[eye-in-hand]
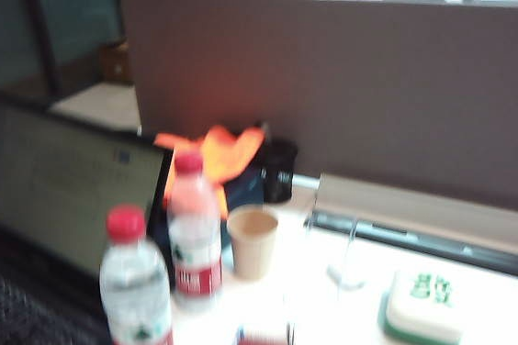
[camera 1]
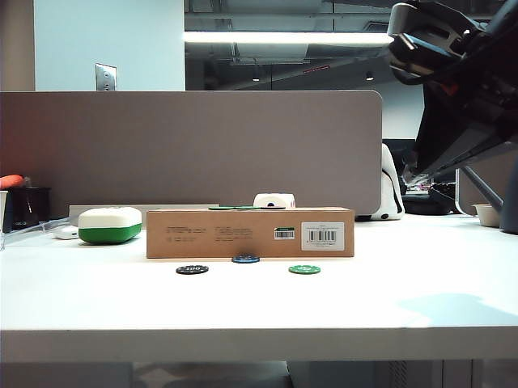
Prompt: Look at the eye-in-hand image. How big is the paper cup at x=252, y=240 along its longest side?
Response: ~4 inches.

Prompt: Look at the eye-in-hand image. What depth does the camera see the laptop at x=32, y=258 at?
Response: ~24 inches.

